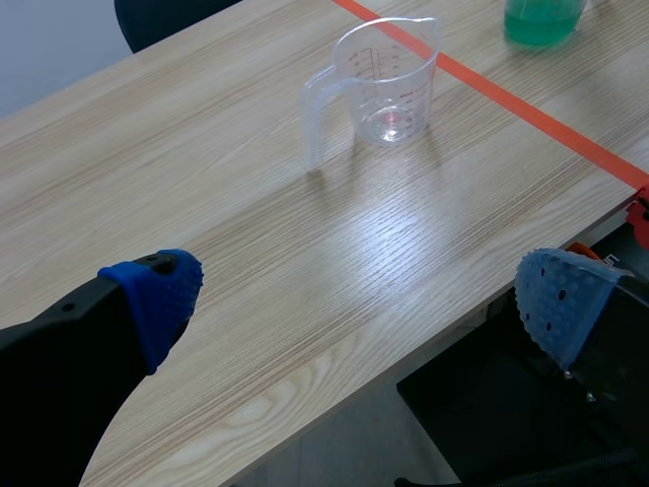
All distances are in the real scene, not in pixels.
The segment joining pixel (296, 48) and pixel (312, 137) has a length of 22.5 cm.
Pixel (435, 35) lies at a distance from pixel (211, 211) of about 25.7 cm.
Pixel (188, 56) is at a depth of 56.0 cm.
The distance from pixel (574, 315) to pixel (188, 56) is 61.0 cm.
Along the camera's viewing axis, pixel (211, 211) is 39.0 cm out.
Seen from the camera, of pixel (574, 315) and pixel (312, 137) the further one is pixel (312, 137).
